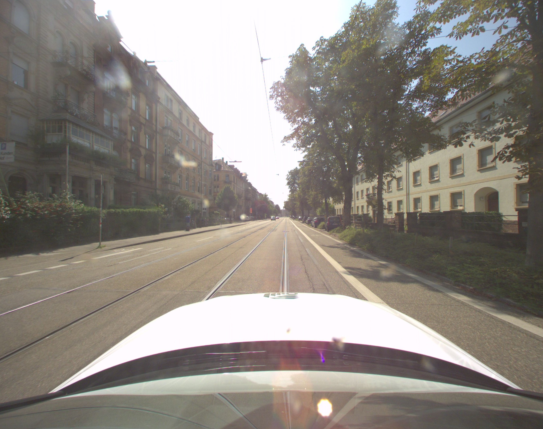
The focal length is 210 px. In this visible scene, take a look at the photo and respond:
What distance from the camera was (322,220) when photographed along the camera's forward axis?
28195 mm

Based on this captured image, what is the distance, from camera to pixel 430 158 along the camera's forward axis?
21.0 meters

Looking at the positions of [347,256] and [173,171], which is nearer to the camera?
[347,256]

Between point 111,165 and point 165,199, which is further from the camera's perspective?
point 165,199

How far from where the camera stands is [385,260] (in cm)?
736

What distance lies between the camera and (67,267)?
263 inches

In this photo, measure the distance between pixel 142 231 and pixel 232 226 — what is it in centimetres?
1726

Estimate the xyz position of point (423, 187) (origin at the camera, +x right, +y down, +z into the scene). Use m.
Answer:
(16.51, -2.94, 22.27)

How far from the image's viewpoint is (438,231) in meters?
12.0

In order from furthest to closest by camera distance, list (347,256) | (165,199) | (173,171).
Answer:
1. (173,171)
2. (165,199)
3. (347,256)

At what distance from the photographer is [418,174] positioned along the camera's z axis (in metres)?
23.3

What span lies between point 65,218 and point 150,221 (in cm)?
659

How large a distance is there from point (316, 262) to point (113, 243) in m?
11.8

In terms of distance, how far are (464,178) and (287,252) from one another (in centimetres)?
1794

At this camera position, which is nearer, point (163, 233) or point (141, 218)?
point (141, 218)

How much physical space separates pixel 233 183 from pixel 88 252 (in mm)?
59408

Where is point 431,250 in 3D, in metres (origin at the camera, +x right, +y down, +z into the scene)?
(4.84, 1.08, 6.17)

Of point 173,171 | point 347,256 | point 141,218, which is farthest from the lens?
point 173,171

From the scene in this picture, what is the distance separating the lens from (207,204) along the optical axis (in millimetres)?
45743

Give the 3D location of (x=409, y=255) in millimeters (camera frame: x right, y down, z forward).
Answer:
(4506, 1330, 6694)

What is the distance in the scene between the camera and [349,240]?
38.9ft

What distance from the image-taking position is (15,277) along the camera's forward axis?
18.7 ft

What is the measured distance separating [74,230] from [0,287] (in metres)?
7.88
